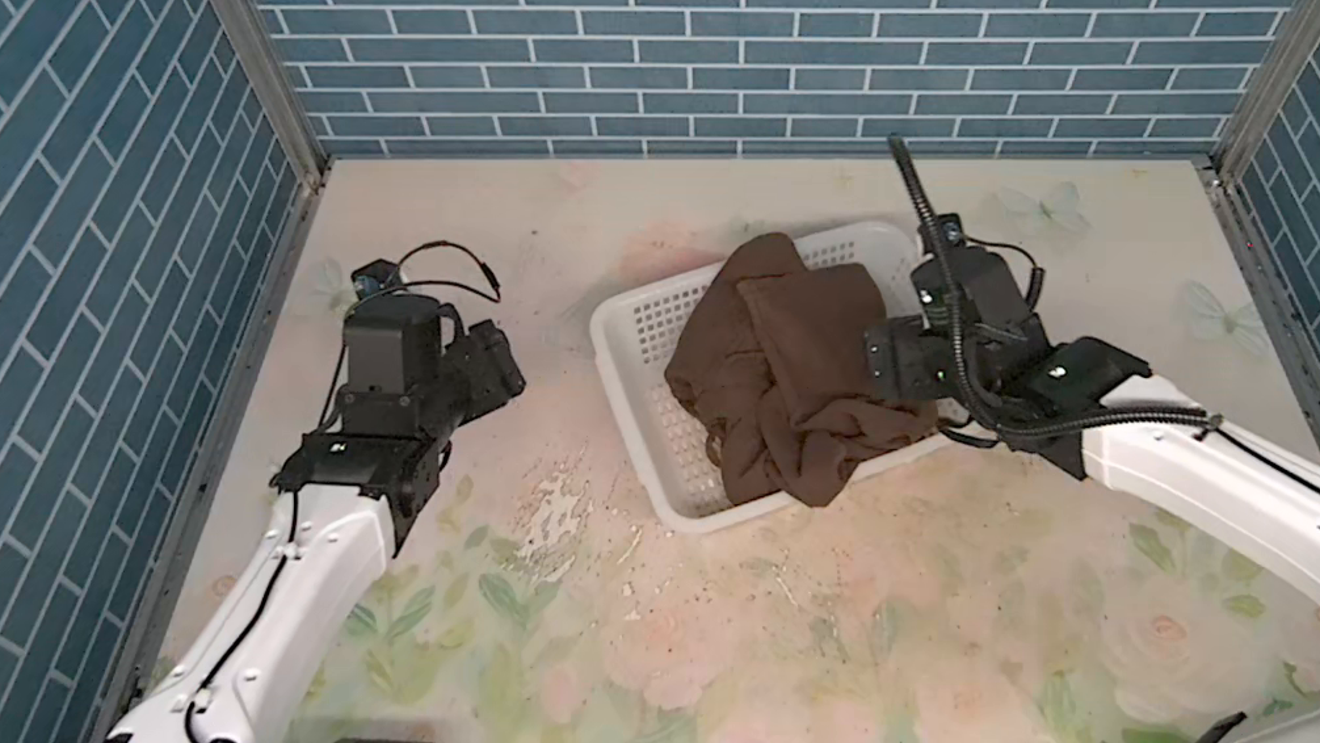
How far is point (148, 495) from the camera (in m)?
0.935
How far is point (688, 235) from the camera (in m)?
1.153
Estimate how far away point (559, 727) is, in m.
0.810
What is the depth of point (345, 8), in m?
1.095
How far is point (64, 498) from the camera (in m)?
0.810
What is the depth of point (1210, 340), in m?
1.072
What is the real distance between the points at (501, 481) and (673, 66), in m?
0.517
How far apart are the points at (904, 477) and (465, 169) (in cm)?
66.8
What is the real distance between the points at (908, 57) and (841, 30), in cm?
9.0
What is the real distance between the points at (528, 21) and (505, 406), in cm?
51.3
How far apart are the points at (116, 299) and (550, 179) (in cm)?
49.8
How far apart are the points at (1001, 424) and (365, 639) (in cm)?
60.5
